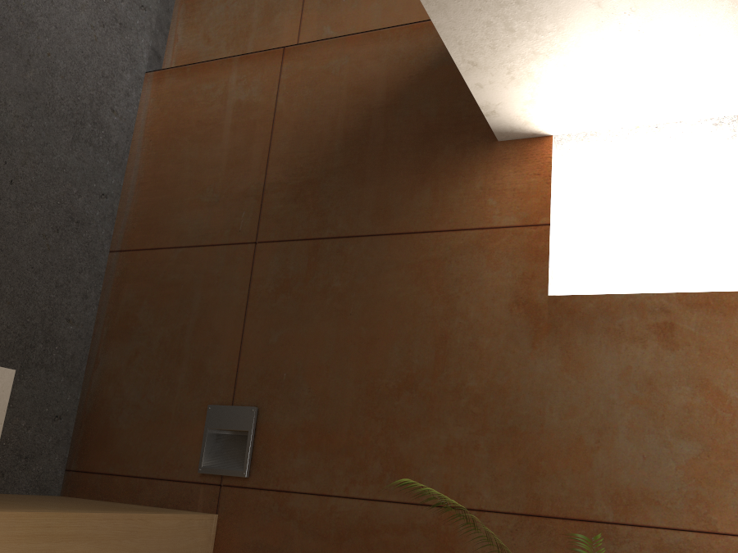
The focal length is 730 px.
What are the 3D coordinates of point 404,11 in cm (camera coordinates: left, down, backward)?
(-16, -116, -319)

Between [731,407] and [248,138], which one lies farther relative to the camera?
[248,138]

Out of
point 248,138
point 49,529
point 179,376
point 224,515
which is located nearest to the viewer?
point 49,529

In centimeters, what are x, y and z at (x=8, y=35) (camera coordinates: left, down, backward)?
(142, -95, -291)

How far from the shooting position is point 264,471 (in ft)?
8.82

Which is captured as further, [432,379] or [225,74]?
[225,74]

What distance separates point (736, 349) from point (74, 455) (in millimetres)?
2577

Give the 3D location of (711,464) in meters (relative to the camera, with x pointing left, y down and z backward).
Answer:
(-1.00, 0.55, -2.09)

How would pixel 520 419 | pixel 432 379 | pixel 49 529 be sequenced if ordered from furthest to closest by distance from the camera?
pixel 432 379, pixel 520 419, pixel 49 529

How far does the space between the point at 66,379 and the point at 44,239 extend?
595 millimetres

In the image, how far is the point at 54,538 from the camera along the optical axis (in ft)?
6.70

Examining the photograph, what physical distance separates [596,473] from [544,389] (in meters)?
0.30

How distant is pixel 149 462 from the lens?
2911 mm

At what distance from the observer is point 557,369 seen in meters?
2.35

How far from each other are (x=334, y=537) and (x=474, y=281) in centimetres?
101

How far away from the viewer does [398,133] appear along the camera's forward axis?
9.47ft

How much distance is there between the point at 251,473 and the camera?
107 inches

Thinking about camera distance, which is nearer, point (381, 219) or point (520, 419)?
point (520, 419)

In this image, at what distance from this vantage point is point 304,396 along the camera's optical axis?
271 centimetres

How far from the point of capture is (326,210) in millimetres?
2921

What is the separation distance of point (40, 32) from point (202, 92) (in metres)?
0.70

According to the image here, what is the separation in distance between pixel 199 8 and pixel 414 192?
1.76 meters

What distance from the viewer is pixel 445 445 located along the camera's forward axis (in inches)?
95.8
